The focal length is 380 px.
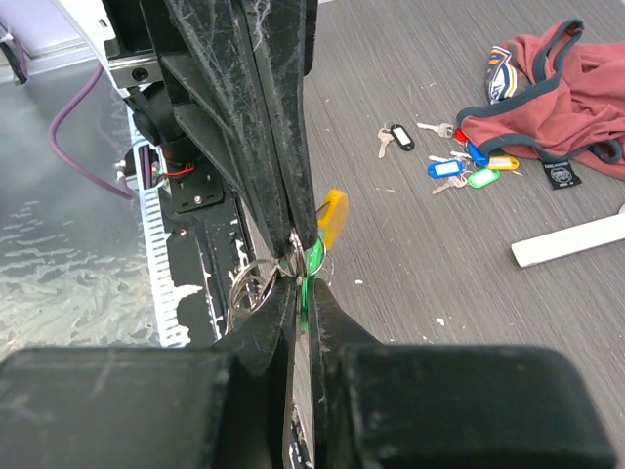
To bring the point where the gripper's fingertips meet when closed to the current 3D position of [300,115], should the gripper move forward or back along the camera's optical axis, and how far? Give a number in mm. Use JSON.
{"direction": "back", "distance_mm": 42}

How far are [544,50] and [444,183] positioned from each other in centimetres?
24.3

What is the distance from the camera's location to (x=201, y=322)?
46.6 centimetres

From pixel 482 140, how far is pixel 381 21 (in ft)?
0.988

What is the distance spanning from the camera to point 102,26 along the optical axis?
38.1 centimetres

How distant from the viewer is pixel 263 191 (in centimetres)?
11.2

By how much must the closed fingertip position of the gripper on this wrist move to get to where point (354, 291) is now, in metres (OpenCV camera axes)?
(0.061, 0.047, 0.323)

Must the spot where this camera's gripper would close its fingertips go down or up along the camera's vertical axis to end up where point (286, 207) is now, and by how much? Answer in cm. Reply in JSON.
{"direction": "up", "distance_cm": 2.7}

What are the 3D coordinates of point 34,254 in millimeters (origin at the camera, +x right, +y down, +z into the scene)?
(-370, 21, 515)

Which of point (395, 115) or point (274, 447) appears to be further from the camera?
point (395, 115)

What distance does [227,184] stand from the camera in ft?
1.777

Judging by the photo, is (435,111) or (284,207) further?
(435,111)

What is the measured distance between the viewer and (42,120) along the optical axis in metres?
0.611

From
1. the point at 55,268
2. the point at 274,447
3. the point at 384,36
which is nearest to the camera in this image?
the point at 274,447

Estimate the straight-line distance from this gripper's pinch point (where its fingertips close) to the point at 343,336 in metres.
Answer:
0.063

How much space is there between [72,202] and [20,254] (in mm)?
95

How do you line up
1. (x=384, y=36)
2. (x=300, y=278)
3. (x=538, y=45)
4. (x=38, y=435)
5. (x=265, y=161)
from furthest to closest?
(x=384, y=36) > (x=538, y=45) > (x=300, y=278) > (x=265, y=161) > (x=38, y=435)

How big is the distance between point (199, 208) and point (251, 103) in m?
0.444

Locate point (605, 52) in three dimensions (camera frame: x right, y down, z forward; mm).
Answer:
(450, -281, 572)

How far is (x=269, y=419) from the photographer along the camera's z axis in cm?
6.5

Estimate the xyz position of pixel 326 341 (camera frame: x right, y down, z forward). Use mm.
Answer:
(4, 23, 84)

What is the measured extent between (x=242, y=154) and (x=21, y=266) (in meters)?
0.543

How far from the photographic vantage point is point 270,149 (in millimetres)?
108

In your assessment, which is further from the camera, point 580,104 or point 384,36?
point 384,36

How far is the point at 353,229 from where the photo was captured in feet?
1.657

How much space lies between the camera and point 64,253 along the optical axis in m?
0.514

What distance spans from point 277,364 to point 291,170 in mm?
55
